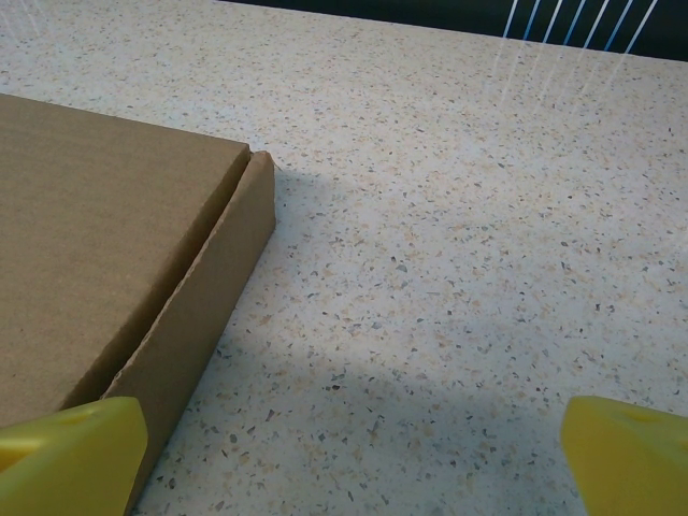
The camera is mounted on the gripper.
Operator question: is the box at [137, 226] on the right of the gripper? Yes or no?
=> No.
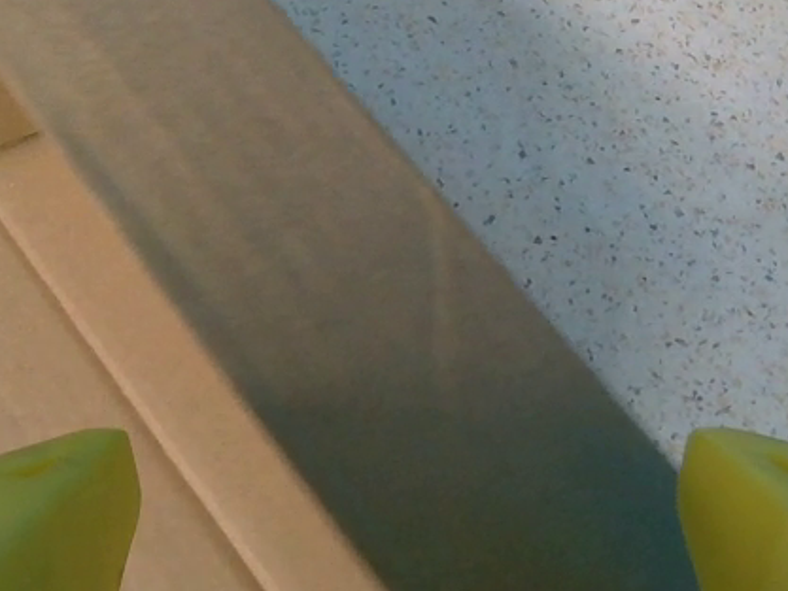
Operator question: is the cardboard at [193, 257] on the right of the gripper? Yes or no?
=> No.
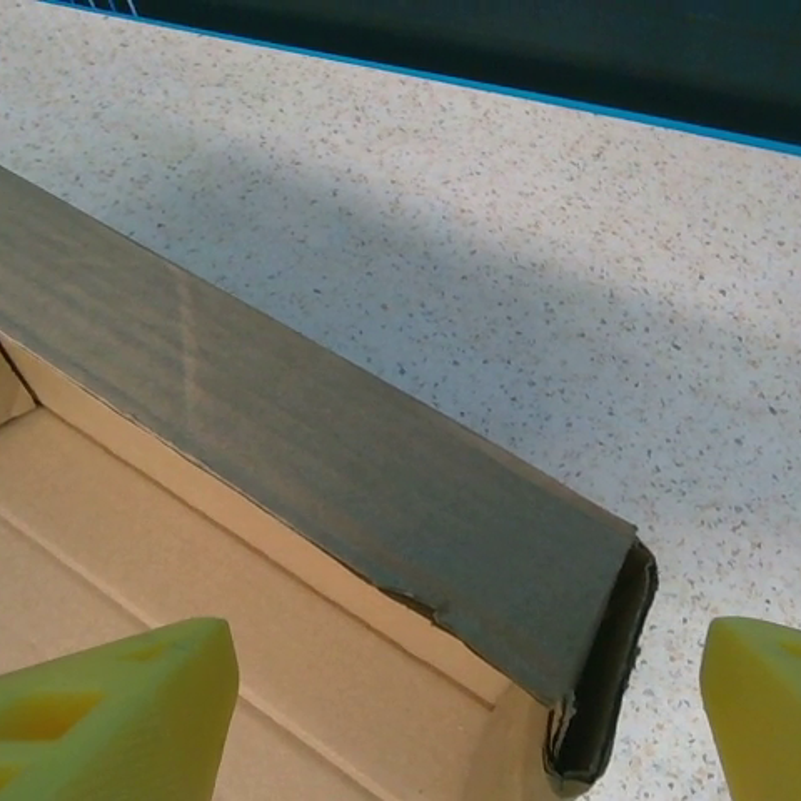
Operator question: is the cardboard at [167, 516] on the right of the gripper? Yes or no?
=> No.
